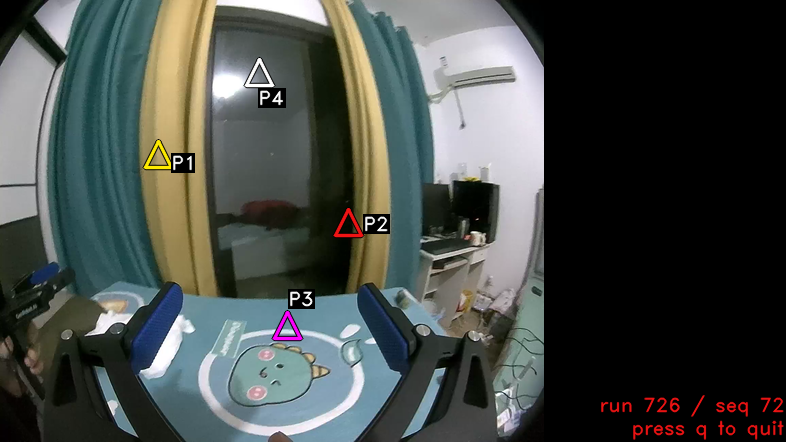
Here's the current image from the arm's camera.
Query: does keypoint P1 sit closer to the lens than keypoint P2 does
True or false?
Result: true
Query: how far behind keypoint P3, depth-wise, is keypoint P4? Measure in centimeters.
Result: 39.6 centimeters
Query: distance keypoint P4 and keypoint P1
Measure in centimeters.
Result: 68.9 centimeters
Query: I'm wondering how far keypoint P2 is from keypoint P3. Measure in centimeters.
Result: 74.7 centimeters
